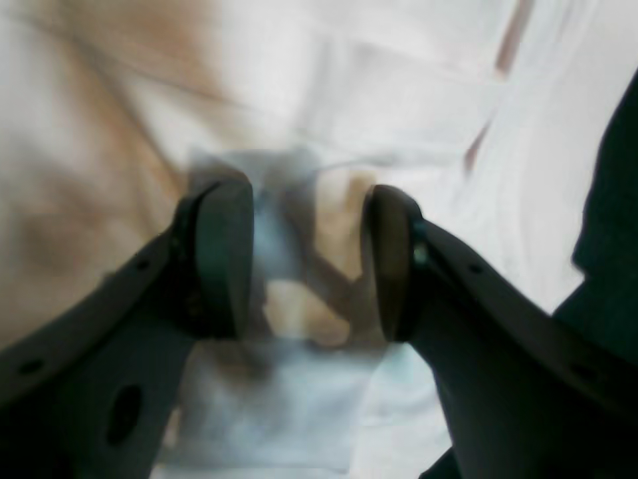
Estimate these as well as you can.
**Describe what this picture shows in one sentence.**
Two dark gripper fingers reach in from the bottom over crumpled pale fabric, with a very dark area along the right side.

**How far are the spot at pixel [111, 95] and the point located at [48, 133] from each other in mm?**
22 millimetres

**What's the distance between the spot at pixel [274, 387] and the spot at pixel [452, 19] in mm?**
138 millimetres

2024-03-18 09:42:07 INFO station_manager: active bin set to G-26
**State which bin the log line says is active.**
The active bin is G-26.

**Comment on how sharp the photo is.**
The photo is blurry, with little fine detail visible in the fabric.

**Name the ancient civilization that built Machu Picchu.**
The Inca

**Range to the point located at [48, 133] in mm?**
103 millimetres

